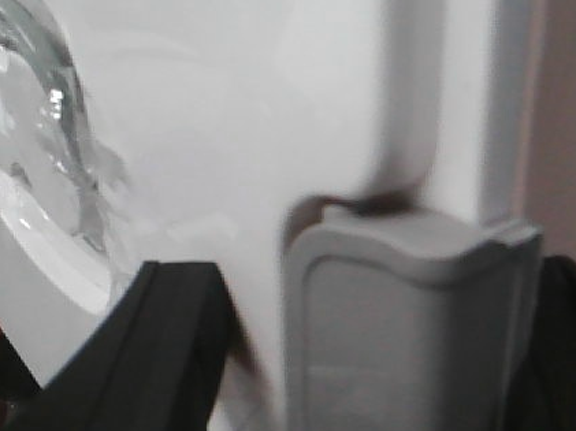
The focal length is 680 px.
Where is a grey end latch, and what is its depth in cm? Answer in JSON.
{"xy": [409, 305], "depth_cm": 7.9}
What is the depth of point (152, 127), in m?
0.113
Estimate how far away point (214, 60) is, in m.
0.102
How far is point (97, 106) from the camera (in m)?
0.132
